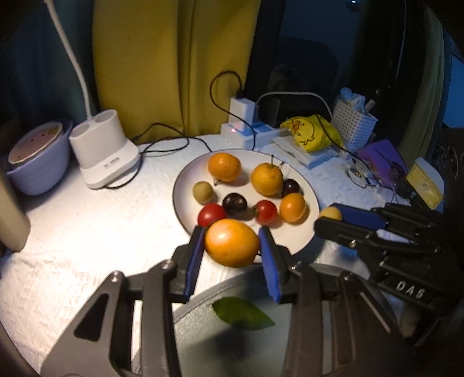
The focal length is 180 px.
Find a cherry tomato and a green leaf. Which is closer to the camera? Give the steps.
Cherry tomato: pixel (211, 212), depth ≈ 17.6 cm
Green leaf: pixel (239, 313), depth ≈ 12.8 cm
Depths: 12.8 < 17.6
Closer: green leaf
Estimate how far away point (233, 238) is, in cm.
10.6
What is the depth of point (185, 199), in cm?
19.9
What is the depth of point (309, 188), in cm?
22.5
